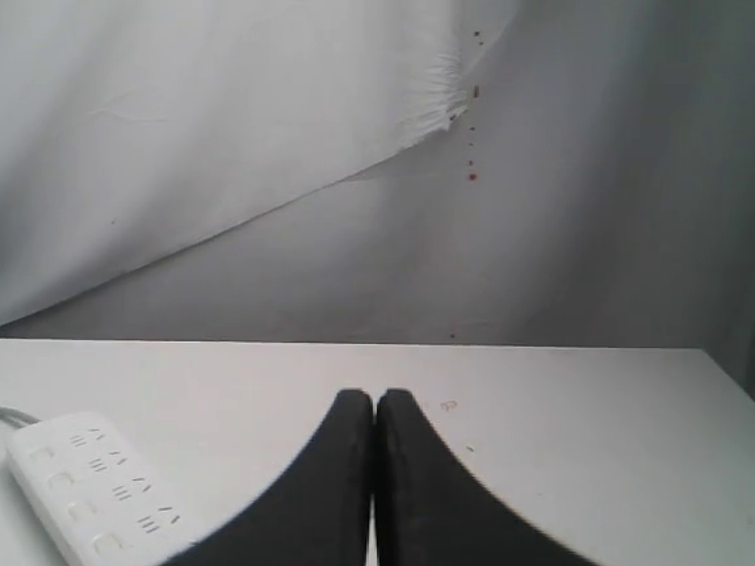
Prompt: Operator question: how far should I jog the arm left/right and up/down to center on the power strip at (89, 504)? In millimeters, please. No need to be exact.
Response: 179 to the left, 209 down

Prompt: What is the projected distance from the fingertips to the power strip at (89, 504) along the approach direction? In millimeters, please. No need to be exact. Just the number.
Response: 253

